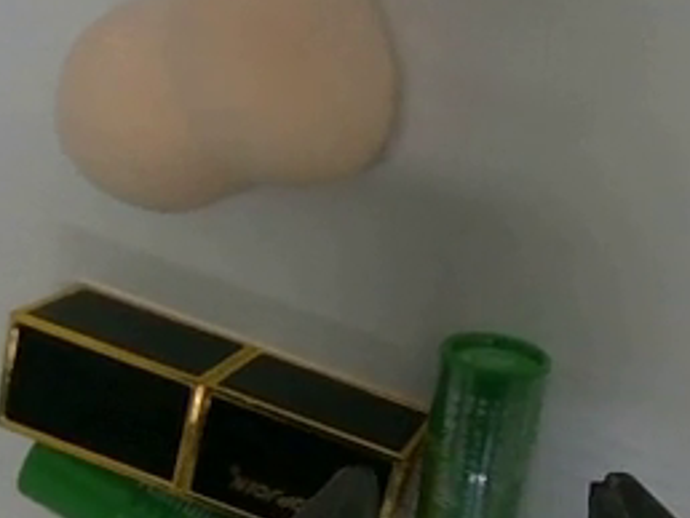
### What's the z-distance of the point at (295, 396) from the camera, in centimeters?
18.4 centimeters

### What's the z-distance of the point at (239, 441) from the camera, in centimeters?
18.0 centimeters

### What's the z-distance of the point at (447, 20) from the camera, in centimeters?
17.6 centimeters

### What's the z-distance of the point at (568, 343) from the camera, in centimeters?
17.9 centimeters

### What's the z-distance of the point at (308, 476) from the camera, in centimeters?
17.7 centimeters

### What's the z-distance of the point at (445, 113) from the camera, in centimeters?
17.9 centimeters

